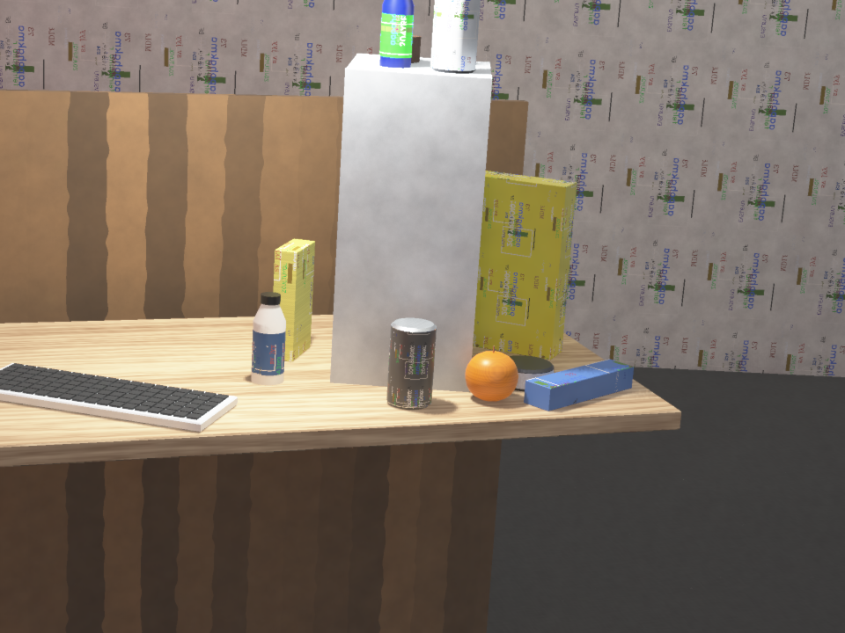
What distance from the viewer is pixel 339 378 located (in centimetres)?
233.4

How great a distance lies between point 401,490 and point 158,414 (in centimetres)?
95.3

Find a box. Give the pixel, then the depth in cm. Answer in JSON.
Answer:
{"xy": [524, 264], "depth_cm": 251.1}

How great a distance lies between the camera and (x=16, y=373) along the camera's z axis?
2.231 m

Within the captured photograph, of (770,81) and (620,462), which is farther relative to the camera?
(770,81)

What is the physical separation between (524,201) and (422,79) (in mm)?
353

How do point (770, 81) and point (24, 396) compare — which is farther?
point (770, 81)

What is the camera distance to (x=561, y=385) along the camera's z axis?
2275 millimetres

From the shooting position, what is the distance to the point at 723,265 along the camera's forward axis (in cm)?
502.8

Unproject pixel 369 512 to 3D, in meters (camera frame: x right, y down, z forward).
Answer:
(-0.102, 0.377, 2.969)

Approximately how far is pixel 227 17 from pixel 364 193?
104.86 inches

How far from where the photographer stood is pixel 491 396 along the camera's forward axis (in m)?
2.269

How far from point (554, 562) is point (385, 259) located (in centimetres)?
144.3

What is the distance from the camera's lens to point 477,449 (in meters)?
3.009

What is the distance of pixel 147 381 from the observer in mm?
2289

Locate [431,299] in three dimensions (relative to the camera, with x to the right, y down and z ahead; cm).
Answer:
(1.4, -2.5, 229.8)

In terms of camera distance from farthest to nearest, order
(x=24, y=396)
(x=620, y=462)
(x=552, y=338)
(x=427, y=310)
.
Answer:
(x=620, y=462) → (x=552, y=338) → (x=427, y=310) → (x=24, y=396)

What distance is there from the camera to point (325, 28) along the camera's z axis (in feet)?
15.701
